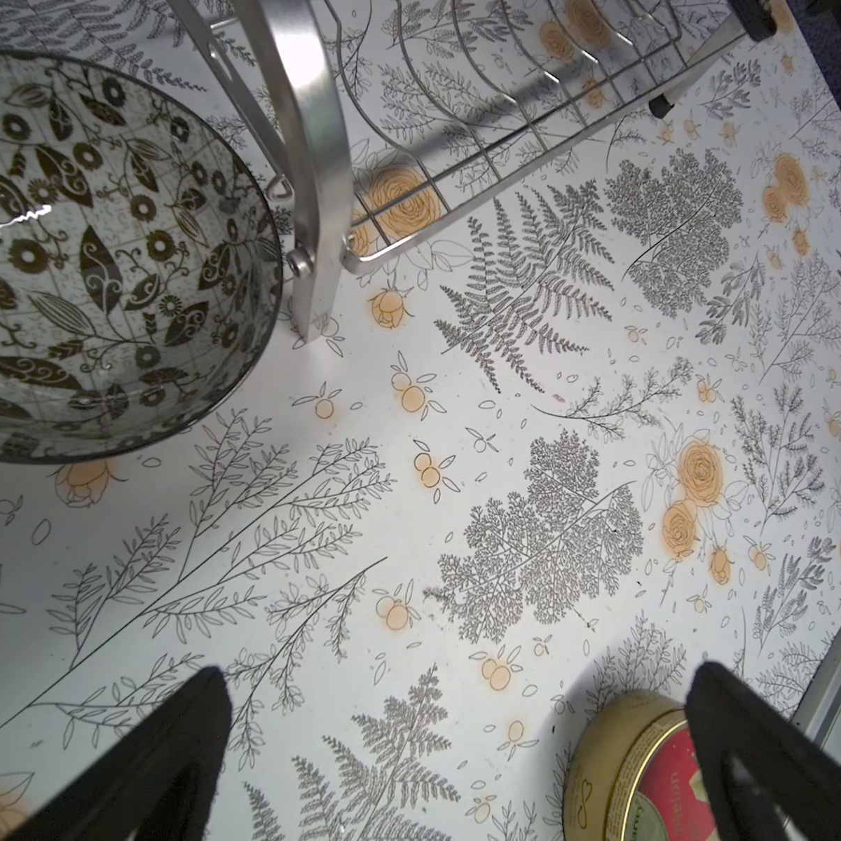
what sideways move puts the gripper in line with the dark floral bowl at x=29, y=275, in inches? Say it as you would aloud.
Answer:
six inches to the left
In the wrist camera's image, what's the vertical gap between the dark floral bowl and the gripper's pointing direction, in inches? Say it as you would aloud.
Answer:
two inches up
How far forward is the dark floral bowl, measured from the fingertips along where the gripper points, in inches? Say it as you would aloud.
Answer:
four inches
